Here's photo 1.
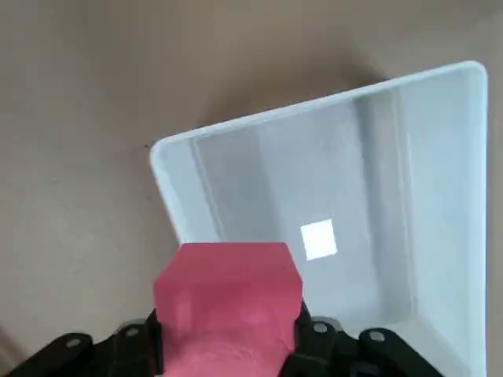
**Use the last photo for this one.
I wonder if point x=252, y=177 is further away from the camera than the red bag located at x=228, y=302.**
Yes.

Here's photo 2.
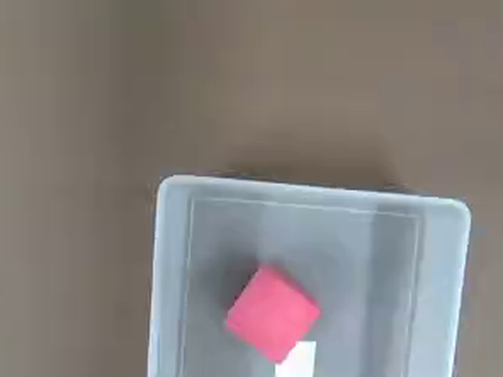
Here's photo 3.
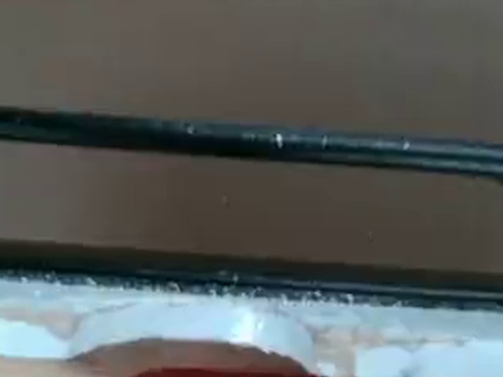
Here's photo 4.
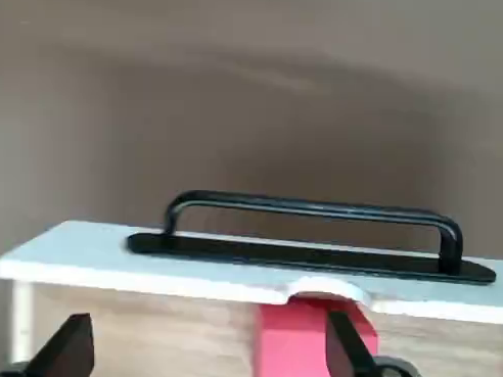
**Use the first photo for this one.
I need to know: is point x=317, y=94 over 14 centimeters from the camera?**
Yes.

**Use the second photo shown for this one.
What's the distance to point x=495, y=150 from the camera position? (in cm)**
Estimated at 59.4 centimeters.

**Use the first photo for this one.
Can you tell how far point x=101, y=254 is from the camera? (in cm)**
Estimated at 34.3 centimeters.

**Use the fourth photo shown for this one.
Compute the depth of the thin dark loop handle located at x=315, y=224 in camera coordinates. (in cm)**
37.2 centimeters, roughly.

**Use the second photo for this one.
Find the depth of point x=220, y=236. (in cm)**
Its depth is about 60.0 centimeters.

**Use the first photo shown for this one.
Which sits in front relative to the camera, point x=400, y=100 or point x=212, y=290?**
I'd say point x=212, y=290.

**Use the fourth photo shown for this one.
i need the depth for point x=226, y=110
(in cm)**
It's about 34.8 centimeters away.

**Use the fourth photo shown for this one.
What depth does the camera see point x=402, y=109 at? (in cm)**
About 35.2 centimeters from the camera.

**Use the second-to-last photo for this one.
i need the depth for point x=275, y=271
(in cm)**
Maybe 13.2 centimeters.

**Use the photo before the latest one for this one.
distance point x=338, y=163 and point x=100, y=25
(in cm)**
I'd say 17.7 centimeters.

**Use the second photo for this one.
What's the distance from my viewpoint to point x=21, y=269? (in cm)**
60.4 centimeters or so.

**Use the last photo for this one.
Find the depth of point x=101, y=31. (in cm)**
Somewhere near 33.2 centimeters.

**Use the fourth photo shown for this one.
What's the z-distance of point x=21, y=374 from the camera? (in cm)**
Estimated at 10.0 centimeters.

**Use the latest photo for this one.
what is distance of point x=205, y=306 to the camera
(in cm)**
It's 26.1 centimeters away.

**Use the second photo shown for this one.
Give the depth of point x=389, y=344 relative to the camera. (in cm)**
Its depth is about 59.5 centimeters.

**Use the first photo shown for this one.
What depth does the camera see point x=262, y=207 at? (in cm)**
Point x=262, y=207 sits about 33.5 centimeters away.

